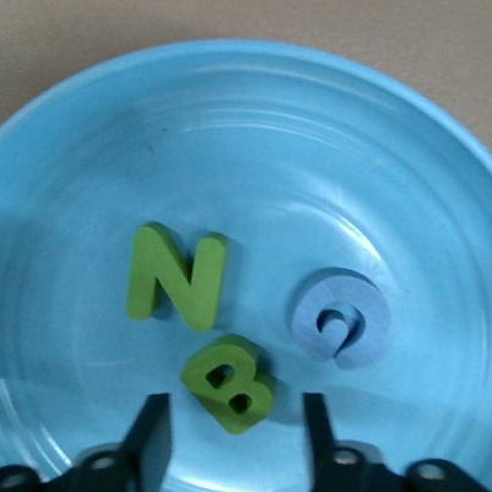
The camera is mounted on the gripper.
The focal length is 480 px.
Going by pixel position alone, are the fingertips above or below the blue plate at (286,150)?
Below
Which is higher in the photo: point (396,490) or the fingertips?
The fingertips
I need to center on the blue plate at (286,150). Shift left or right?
Right
